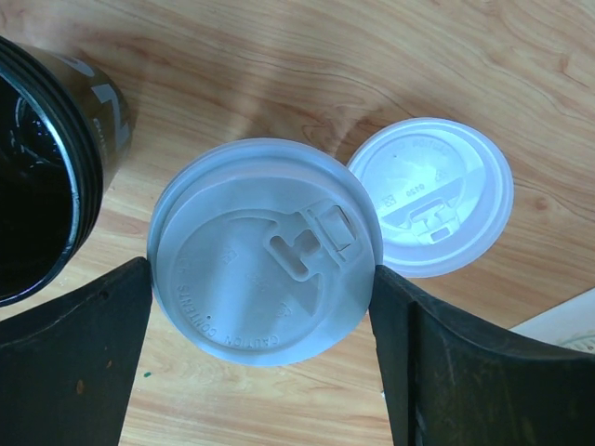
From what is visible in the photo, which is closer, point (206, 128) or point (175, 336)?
point (206, 128)

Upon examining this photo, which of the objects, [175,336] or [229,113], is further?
[175,336]

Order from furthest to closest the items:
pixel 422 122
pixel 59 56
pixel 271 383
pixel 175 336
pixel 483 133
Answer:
1. pixel 271 383
2. pixel 175 336
3. pixel 483 133
4. pixel 422 122
5. pixel 59 56

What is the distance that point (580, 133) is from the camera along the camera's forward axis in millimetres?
245

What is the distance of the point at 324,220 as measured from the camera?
13.0cm

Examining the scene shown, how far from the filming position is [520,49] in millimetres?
221

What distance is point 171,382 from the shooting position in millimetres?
289

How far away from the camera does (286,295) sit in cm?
13.8

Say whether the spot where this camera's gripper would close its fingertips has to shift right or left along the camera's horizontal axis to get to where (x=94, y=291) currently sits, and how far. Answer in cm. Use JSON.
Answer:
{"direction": "left", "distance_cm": 4.1}

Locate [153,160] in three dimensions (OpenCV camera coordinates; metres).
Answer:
(-0.082, -0.036, 0.223)

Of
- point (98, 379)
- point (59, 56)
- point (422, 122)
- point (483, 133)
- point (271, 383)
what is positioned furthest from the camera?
point (271, 383)

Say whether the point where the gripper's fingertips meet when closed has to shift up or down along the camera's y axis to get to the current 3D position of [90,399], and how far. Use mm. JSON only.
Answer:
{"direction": "down", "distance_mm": 27}

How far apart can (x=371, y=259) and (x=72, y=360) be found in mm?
92

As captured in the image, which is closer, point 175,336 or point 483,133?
point 483,133

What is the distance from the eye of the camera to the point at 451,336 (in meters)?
0.080

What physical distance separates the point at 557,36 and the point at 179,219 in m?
0.224

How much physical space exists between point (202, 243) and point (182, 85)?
4.55 inches

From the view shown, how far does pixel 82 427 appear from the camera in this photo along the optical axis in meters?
0.092

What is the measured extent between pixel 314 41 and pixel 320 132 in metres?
0.048

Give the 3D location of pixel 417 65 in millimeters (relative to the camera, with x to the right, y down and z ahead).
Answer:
(65, -85, 218)

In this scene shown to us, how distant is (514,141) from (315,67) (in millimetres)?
128

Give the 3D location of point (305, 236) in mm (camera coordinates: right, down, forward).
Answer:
(2, 4, 132)

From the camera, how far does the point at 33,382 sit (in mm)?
74

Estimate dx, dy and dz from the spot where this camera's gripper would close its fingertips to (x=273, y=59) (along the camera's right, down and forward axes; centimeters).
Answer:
(0.2, -10.3, 6.0)

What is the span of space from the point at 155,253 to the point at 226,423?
0.750 feet

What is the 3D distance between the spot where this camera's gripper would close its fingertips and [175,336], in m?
0.156

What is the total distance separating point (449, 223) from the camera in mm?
241
